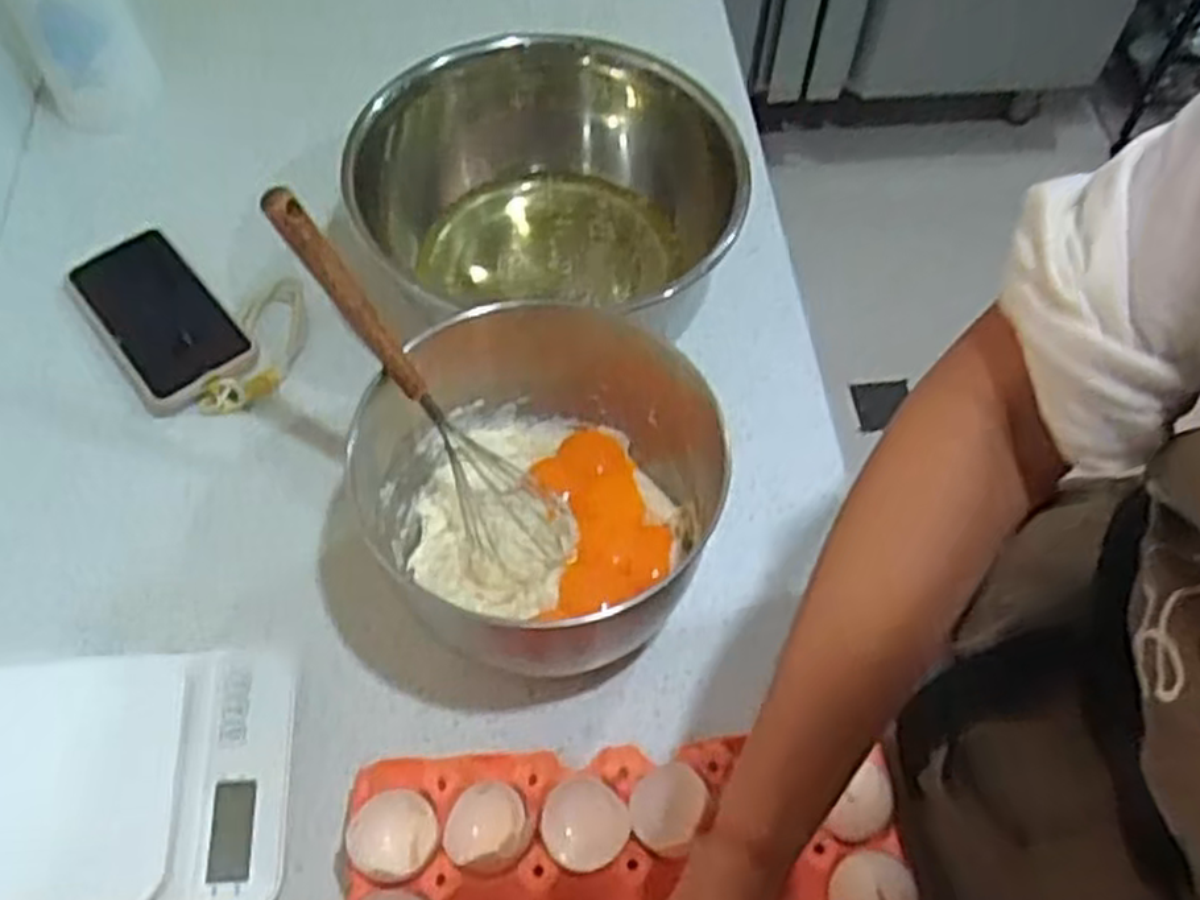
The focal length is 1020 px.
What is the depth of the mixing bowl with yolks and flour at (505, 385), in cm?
61.6
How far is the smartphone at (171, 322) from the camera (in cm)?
73.6
